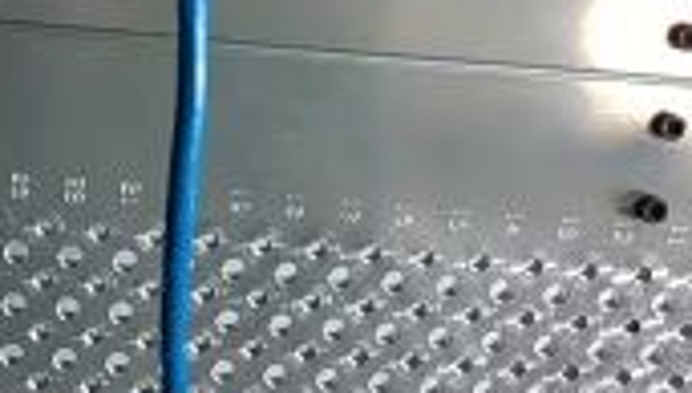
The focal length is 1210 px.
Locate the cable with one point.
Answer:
[188,111]

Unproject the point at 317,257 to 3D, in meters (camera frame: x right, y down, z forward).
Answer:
(-0.010, 0.022, 0.450)

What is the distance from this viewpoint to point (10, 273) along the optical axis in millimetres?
436

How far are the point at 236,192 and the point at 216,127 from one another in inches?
0.96

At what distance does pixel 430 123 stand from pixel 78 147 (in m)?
0.13

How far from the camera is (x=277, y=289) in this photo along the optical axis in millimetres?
450

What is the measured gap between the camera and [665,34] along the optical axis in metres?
0.45

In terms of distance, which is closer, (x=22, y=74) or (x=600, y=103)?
(x=22, y=74)

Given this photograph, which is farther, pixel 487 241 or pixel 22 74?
pixel 487 241

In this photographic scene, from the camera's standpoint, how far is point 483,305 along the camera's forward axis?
461mm

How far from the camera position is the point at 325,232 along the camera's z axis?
448 millimetres

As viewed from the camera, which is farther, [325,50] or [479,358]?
[479,358]

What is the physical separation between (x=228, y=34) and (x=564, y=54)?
0.385ft

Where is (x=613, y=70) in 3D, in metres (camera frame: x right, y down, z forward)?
(0.092, -0.043, 0.450)

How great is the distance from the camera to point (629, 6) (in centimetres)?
44.5

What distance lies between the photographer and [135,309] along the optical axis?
0.45 meters

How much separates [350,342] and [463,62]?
0.357ft

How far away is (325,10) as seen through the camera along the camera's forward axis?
432mm
